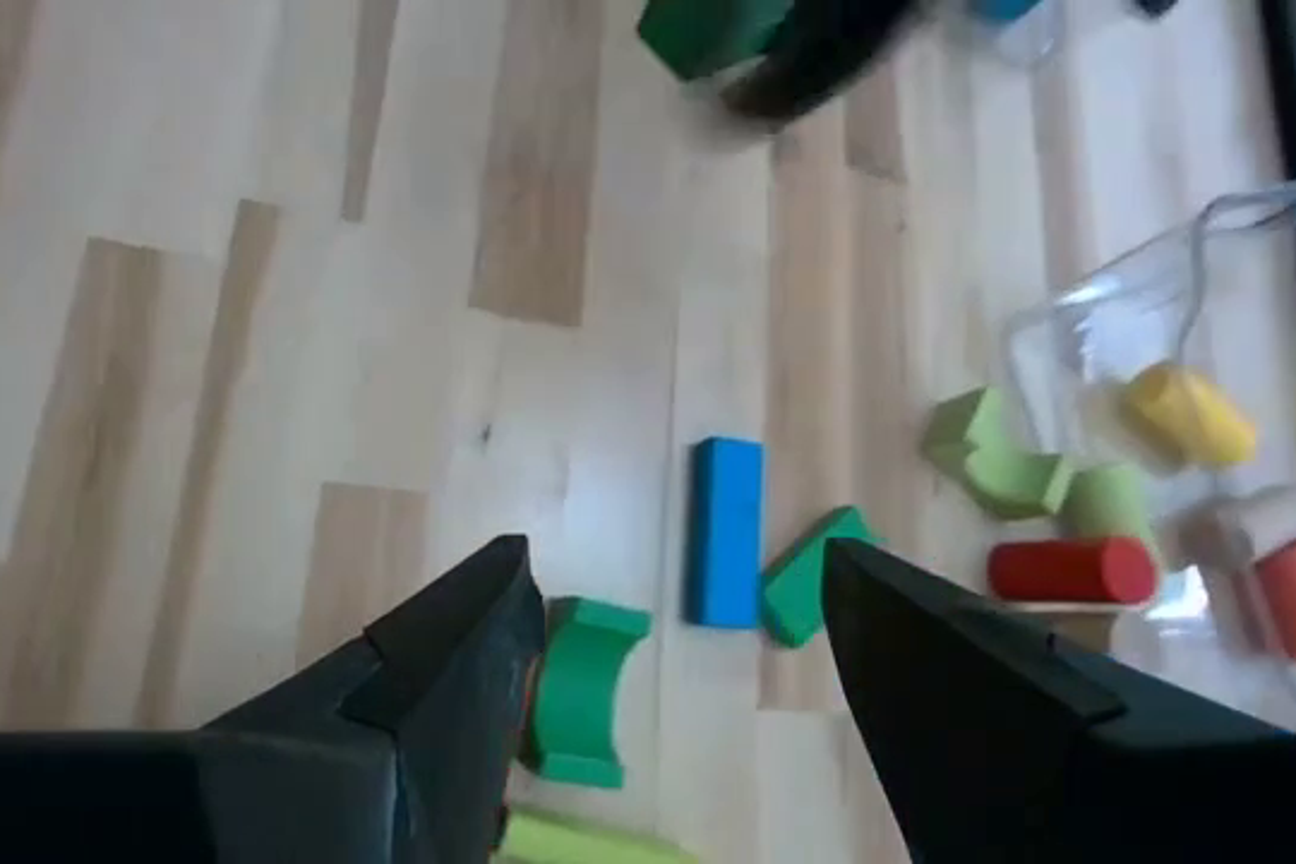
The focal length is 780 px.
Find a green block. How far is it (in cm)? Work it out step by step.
Location: (790, 584)
Opposite edges: (771, 634), (854, 507)
Span in pixels = √((854 − 771)² + (634 − 507)²) = 152 px
Real span ≈ 6.5 cm
Distance from the camera = focal length × real span ÷ span in pixels = 780 × 6.5 ÷ 152 = 33.4 cm
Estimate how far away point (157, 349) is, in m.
0.261
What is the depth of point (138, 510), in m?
0.249
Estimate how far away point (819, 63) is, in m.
0.261
